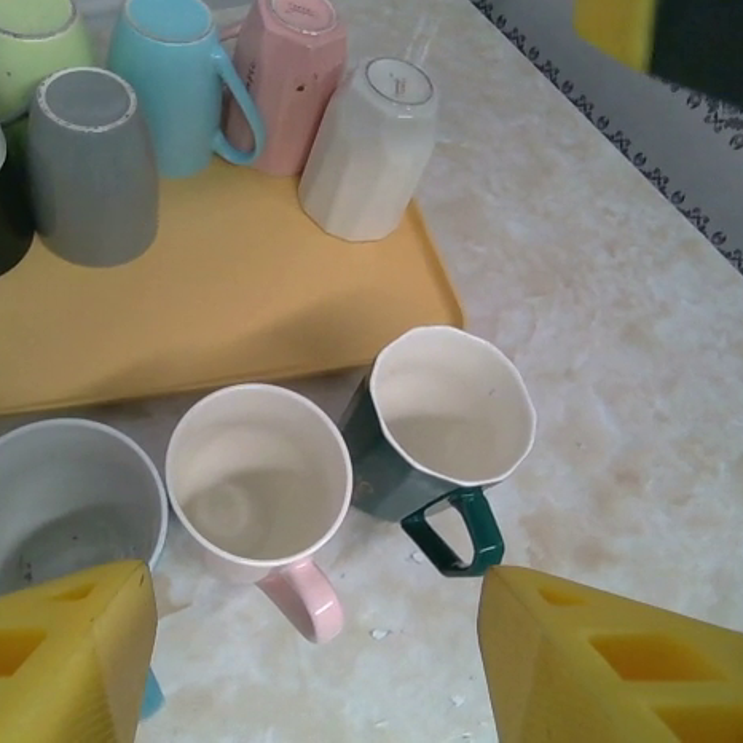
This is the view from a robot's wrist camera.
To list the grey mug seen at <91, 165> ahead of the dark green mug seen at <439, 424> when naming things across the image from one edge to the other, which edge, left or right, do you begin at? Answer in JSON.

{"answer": "left"}

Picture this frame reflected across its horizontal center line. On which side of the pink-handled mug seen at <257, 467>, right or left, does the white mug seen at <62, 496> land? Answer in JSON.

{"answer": "left"}

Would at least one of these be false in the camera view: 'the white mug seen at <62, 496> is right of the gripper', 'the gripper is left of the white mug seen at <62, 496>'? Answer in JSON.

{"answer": "yes"}

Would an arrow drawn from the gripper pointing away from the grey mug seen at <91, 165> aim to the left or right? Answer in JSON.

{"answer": "right"}

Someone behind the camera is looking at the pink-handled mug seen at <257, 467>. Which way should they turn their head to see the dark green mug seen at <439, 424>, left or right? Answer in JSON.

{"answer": "right"}

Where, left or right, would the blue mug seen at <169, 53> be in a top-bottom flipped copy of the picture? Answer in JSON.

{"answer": "left"}

